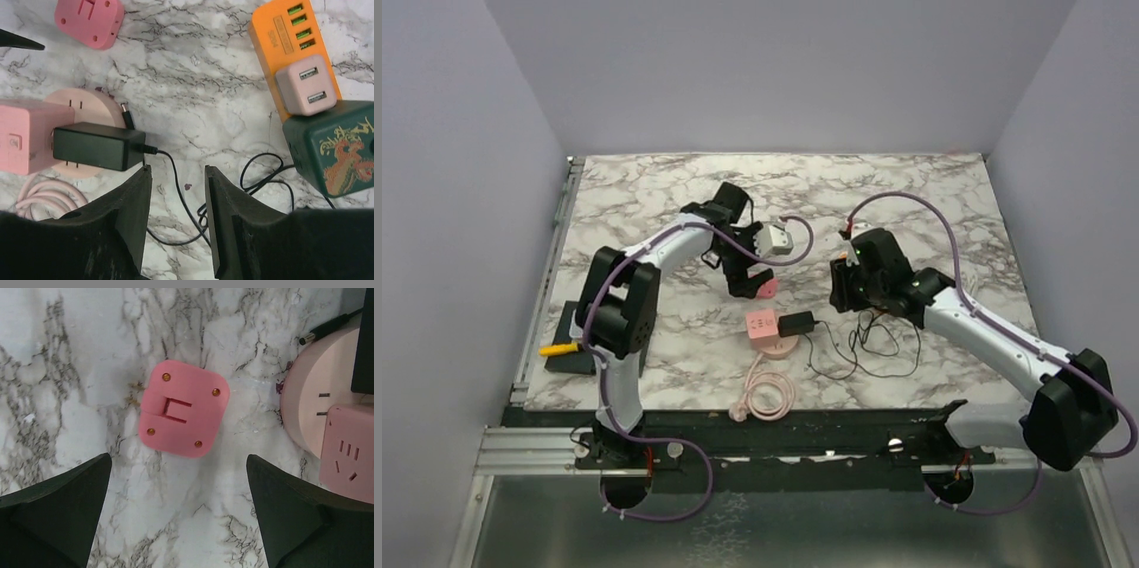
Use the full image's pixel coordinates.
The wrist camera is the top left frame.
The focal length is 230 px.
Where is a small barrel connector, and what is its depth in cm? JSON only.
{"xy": [126, 114], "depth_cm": 25.9}
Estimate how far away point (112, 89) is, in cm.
26.3
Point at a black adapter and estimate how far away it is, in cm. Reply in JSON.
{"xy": [93, 146], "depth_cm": 19.8}
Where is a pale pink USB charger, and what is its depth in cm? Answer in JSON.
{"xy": [307, 84], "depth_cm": 16.2}
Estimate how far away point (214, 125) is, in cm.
25.3
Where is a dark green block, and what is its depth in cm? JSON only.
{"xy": [336, 146], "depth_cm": 15.2}
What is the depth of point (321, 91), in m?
0.163
